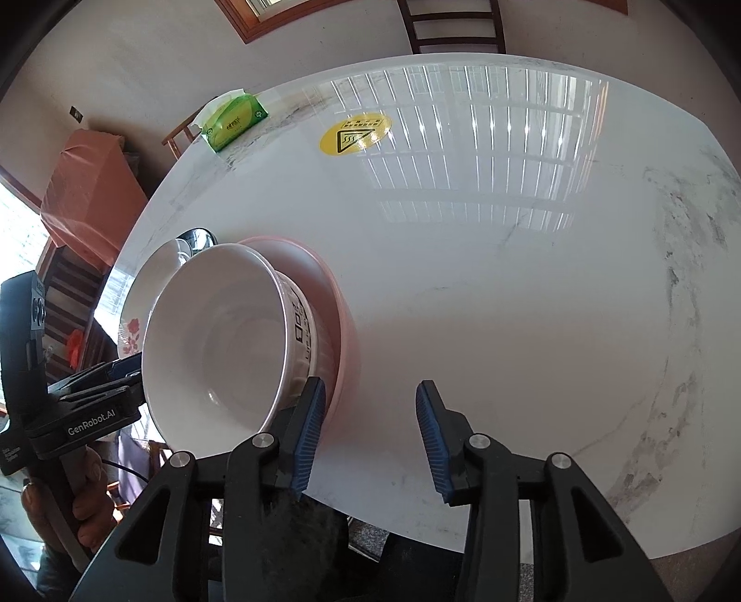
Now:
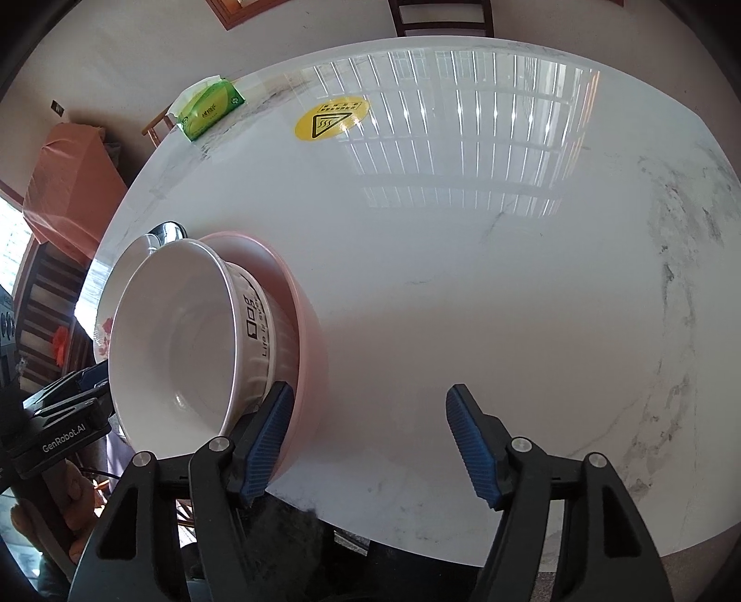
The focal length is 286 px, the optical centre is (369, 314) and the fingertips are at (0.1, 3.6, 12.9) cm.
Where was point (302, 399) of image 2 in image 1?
[339, 397]
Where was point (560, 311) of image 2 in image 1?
[570, 317]
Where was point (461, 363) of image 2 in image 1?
[476, 365]
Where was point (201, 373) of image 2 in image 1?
[235, 372]
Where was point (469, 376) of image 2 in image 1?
[480, 379]
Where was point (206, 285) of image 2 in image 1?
[249, 288]
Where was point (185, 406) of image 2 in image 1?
[218, 403]
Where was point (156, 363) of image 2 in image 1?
[190, 360]
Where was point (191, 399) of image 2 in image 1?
[223, 396]
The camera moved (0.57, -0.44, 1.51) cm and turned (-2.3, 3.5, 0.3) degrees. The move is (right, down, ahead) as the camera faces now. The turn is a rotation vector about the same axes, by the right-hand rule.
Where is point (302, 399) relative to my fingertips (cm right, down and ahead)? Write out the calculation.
Same point in image 1: (339, 397)
Lens distortion: too large to triangulate
Depth by eye: about 10.7 cm
Right of the camera: about -2.6 cm
Down from the camera: about 3.4 cm
From the fingertips = (right, down, depth) - fingertips = (-2.6, 3.4, 10.7) - (0.1, 3.6, 12.9) = (-2.7, -0.2, -2.2) cm
Between the fingers? maybe
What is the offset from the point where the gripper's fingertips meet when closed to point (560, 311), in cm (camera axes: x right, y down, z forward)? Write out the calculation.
Same point in image 1: (570, 317)
Lens distortion: too large to triangulate
Depth by eye: about 15.7 cm
Right of the camera: about 12.5 cm
Down from the camera: about -0.2 cm
From the fingertips = (right, down, depth) - fingertips = (12.5, -0.2, 15.7) - (0.1, 3.6, 12.9) = (12.4, -3.8, 2.8) cm
Between the fingers? no
